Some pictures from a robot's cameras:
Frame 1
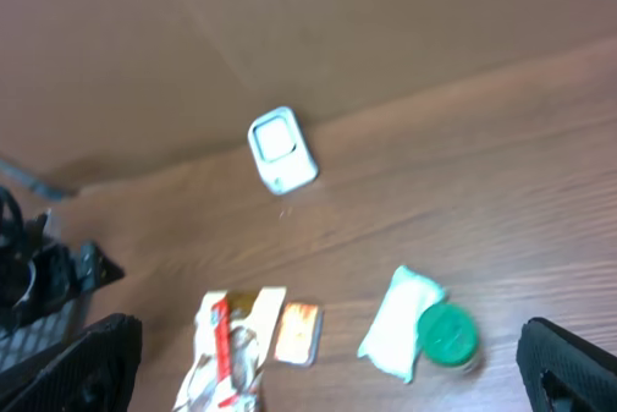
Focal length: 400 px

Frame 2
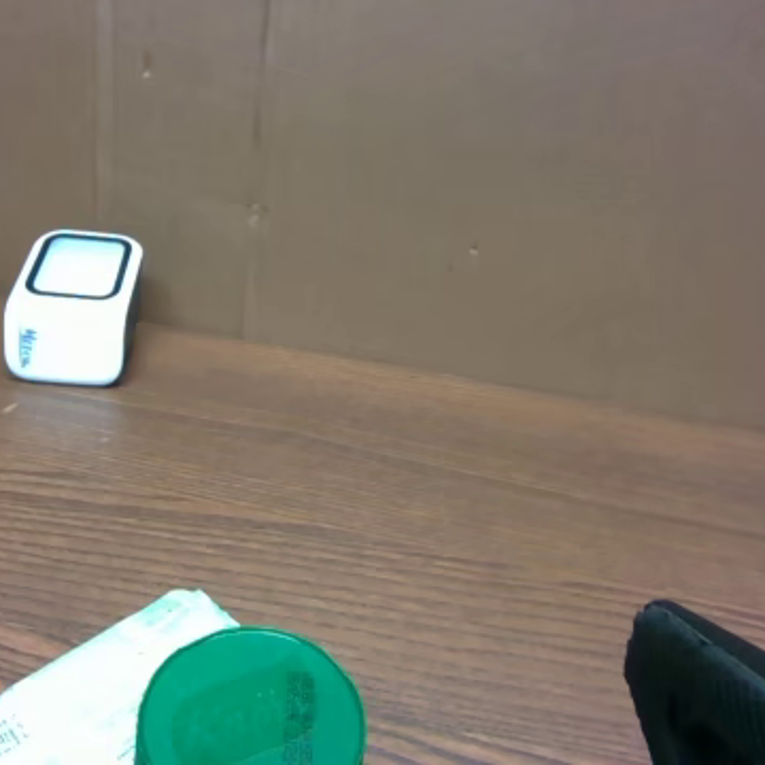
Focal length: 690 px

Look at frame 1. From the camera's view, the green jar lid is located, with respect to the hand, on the right.
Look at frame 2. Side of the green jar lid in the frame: left.
